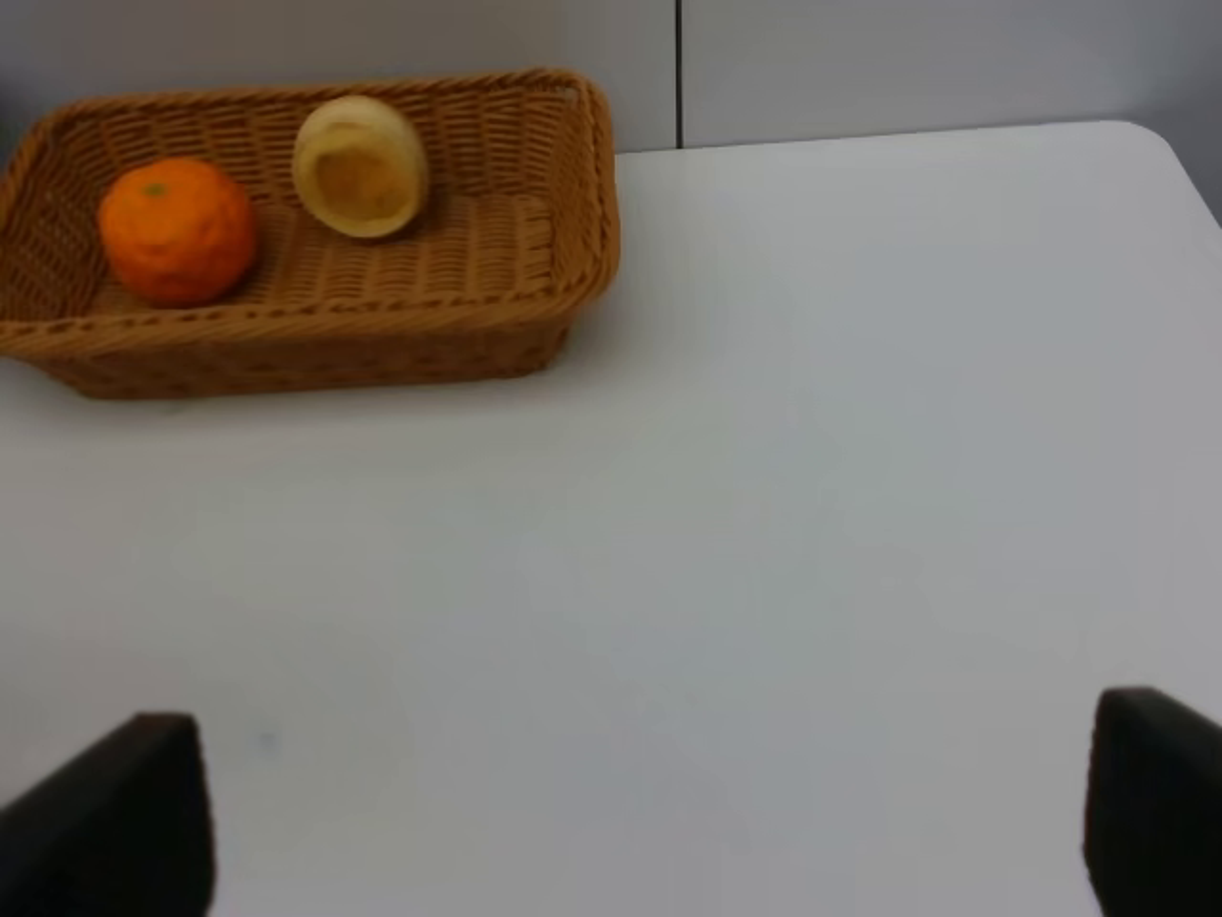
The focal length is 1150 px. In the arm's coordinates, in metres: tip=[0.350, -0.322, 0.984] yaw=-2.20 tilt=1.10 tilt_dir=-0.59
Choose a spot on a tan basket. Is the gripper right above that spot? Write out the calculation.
Tan basket: at (287, 325)
Going straight down, the gripper lands: below the picture
Gap right in the picture: about -0.151 m
Gap up in the picture: about 0.299 m
Picture right, in the arm's axes = (cos(yaw), sin(yaw)) = (cos(-2.20), sin(-2.20)) = (-0.589, -0.808)
Picture up, in the arm's axes = (-sin(yaw), cos(yaw)) = (0.808, -0.589)
Move = gap right * picture right + gap up * picture up = -0.151 * (-0.589, -0.808) + 0.299 * (0.808, -0.589) = (0.331, -0.054) m
New position = tip + move = (0.350, -0.322) + (0.331, -0.054) = (0.681, -0.376) m
Distance to move = sqrt(0.331^2 + (-0.054)^2) = 0.335 m
Lined up (within 0.02 m)? 0.335 >= 0.02, so no
